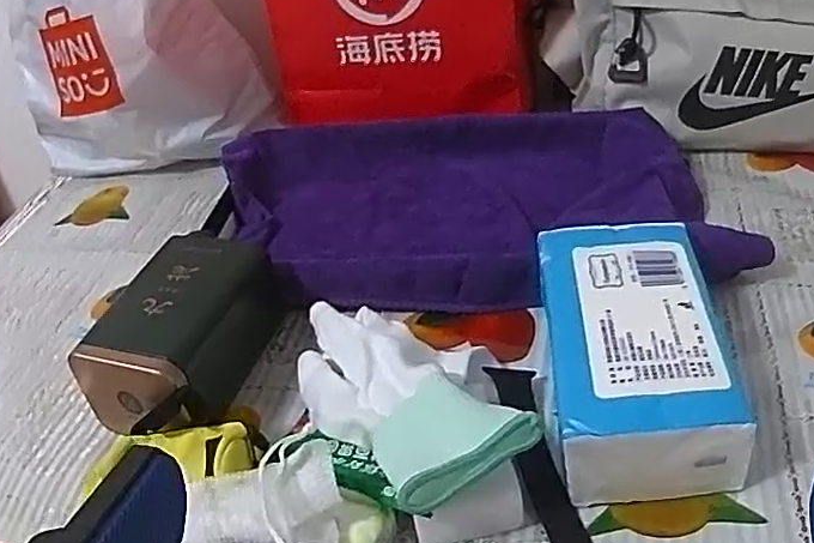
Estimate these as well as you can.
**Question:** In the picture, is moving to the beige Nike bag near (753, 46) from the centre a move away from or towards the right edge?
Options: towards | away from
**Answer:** towards

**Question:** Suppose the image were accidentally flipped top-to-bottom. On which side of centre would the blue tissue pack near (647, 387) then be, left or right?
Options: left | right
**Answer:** right

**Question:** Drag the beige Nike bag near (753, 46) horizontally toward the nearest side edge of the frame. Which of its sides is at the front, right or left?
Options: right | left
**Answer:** right

